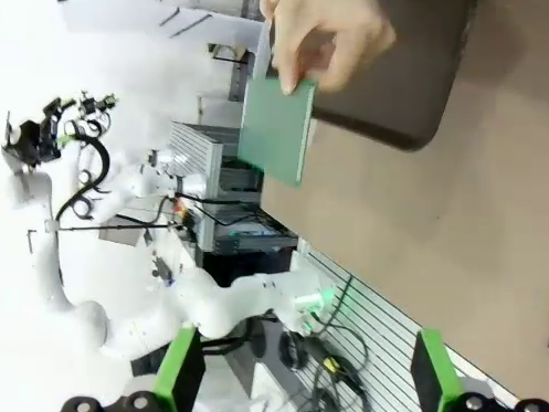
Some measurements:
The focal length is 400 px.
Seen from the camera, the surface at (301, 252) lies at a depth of 1.23 m.
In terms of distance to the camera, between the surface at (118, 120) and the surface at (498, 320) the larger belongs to the surface at (118, 120).
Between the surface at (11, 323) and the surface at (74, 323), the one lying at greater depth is the surface at (11, 323).
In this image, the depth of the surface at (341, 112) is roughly 0.54 m.
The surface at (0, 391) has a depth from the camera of 2.43 m.
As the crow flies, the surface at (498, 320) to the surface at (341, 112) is 0.38 m.
